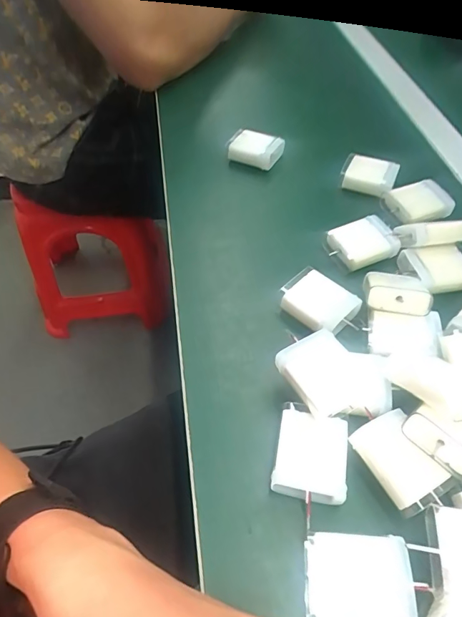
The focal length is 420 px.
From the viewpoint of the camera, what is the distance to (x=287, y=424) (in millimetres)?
257

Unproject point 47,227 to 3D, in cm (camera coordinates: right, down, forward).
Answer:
(-41.3, -18.1, 95.4)

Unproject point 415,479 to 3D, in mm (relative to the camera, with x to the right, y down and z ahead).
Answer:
(102, 95, 235)

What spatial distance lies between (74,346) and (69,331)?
5.2 centimetres

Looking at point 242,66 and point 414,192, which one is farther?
point 242,66

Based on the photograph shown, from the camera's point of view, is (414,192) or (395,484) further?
(414,192)

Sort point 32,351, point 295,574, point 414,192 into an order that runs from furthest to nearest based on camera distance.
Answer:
1. point 32,351
2. point 414,192
3. point 295,574

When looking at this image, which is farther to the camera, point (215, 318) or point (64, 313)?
point (64, 313)

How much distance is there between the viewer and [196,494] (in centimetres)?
25.2

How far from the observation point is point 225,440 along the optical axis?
0.272m

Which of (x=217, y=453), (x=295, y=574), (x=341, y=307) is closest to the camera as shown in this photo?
(x=295, y=574)

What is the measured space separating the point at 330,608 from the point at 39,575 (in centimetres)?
13.8

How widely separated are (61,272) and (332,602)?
4.398 feet

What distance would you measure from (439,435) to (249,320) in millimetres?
152

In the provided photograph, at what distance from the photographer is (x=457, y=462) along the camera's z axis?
23.2cm

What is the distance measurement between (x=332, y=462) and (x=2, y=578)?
184 mm

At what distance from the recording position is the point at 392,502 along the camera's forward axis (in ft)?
0.771

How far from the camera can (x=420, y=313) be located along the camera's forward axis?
0.967ft

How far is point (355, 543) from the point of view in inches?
8.63

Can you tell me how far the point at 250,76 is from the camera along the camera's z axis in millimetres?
633

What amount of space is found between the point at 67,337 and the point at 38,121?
62.6 cm

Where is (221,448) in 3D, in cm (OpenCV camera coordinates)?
(-0.6, 8.9, 26.8)

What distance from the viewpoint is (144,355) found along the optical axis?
117.5 cm
